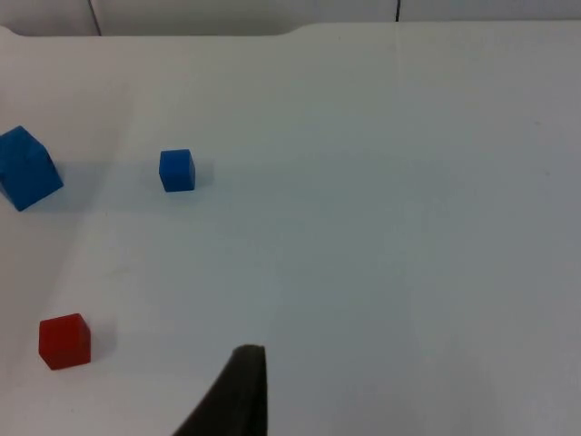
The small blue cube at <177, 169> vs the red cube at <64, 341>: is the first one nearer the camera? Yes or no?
No.
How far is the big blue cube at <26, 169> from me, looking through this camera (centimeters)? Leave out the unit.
51
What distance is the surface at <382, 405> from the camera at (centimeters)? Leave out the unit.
40
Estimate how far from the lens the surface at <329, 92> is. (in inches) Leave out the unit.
25
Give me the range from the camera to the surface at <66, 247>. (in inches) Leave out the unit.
20
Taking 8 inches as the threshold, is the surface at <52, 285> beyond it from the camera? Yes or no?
Yes.
